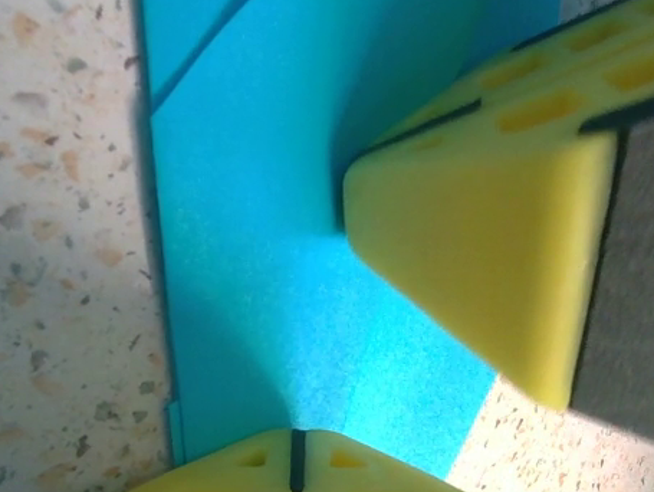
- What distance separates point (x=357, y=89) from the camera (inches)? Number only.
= 3.4
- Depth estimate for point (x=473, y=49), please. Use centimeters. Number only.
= 10.3
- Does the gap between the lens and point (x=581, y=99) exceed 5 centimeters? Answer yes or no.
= Yes
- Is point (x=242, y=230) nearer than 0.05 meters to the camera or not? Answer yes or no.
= No
